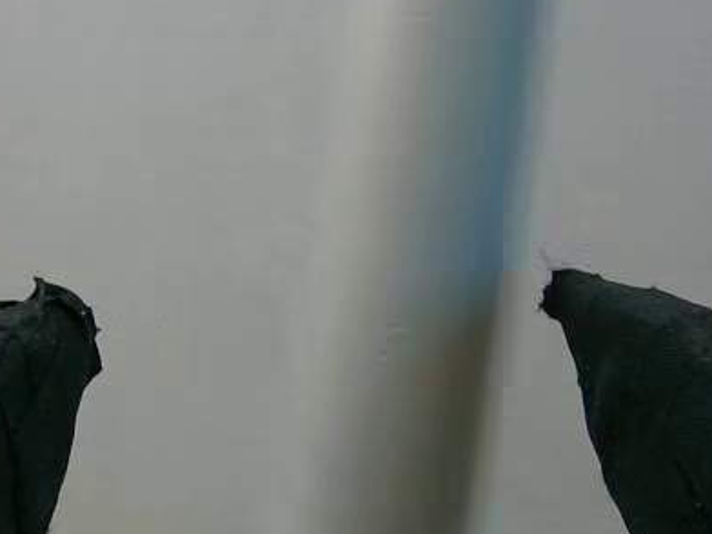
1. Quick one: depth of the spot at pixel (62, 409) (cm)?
8.8
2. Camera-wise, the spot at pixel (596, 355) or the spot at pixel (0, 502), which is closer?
spot at pixel (0, 502)
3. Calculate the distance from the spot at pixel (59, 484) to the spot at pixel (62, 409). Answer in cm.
0.9
